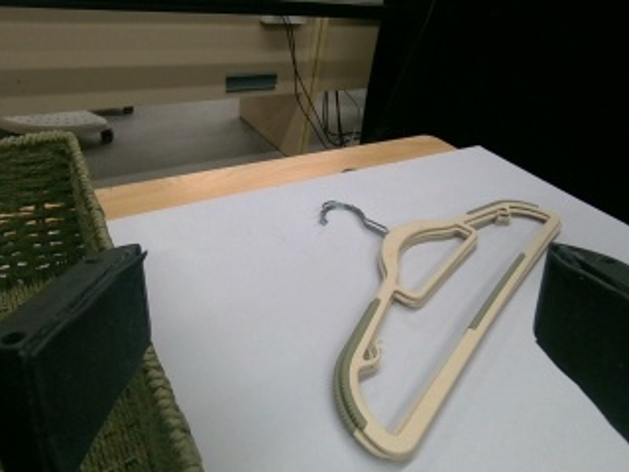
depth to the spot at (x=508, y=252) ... 18.9 in
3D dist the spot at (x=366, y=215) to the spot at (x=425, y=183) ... 5.2 in
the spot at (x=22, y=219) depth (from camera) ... 12.0 in
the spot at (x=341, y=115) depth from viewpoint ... 85.7 in
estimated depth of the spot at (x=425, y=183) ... 23.0 in
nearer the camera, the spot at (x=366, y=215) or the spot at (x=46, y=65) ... the spot at (x=366, y=215)
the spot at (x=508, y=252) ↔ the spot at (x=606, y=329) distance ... 17.1 in
